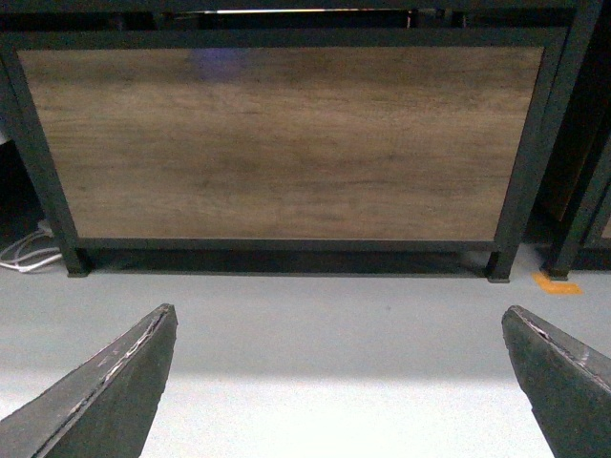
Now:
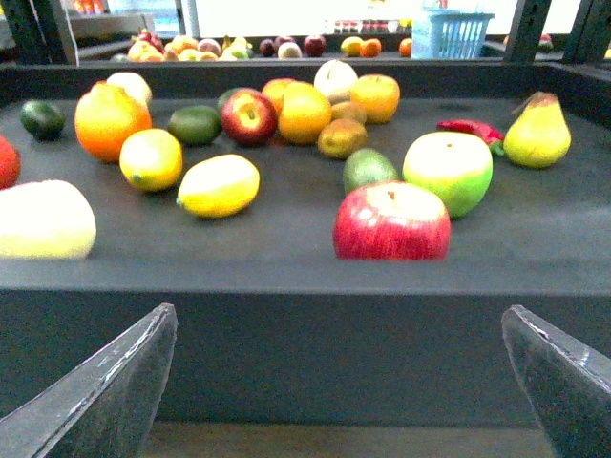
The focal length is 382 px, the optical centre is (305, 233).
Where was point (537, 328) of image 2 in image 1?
on the gripper
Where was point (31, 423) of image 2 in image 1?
on the gripper
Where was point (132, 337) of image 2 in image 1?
on the gripper
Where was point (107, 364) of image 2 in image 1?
on the gripper
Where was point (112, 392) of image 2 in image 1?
on the gripper
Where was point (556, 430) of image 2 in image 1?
on the gripper
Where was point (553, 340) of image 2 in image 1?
on the gripper
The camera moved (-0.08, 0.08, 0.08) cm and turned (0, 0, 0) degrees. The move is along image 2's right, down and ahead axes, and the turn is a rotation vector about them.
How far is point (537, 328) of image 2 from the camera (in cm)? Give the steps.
Same point in image 1: it moves with the camera, so can't triangulate
Depth ≈ 8.7 cm
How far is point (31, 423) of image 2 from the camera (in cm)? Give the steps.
Same point in image 1: it moves with the camera, so can't triangulate
Depth ≈ 6.0 cm
